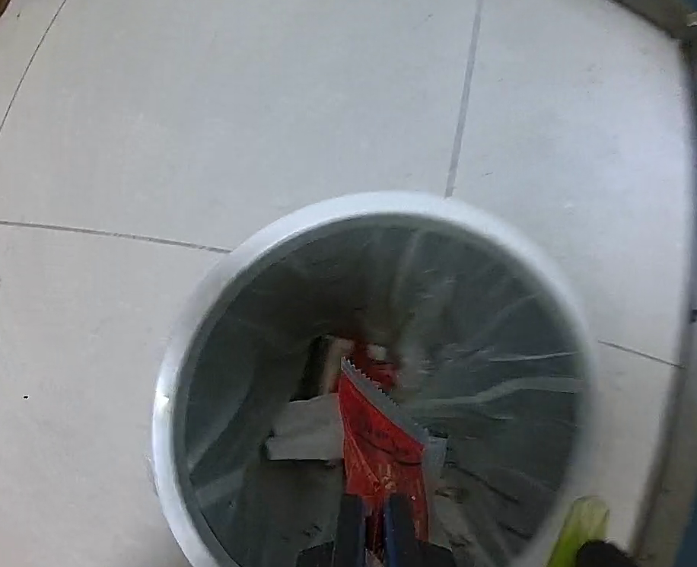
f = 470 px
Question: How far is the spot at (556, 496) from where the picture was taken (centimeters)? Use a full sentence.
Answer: In this image, the depth of the spot at (556, 496) is roughly 22.9 cm.

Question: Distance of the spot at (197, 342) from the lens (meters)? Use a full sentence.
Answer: The spot at (197, 342) lies at roughly 0.218 m from the camera.

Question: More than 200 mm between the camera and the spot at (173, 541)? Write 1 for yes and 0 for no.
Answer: 1

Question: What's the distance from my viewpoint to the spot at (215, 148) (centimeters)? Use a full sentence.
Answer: The range from the camera to the spot at (215, 148) is 48.6 cm.

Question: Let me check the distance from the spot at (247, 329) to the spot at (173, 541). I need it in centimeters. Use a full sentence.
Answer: The straight-line distance between the spot at (247, 329) and the spot at (173, 541) is 32.5 cm.

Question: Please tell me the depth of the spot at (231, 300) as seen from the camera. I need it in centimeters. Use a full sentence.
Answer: The range from the camera to the spot at (231, 300) is 23.0 cm.

